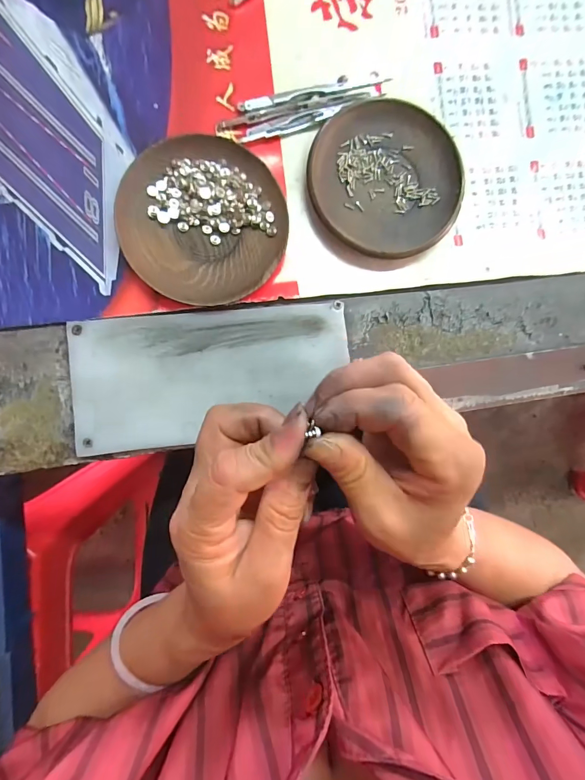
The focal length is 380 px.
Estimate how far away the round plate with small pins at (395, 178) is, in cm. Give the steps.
Opposite edges: (384, 98), (384, 259)
Real span ~ 12.1 cm
Span in the image = 259 - 98 = 161 px
Distance from the camera = focal length * real span / span in the image = 380 * 12.1 / 161 = 28.6 cm
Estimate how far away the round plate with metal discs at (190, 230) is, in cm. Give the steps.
Opposite edges: (114, 220), (288, 220)
Real span ~ 12.4 cm
Span in the image = 288 - 114 = 174 px
Distance from the camera = focal length * real span / span in the image = 380 * 12.4 / 174 = 27.1 cm
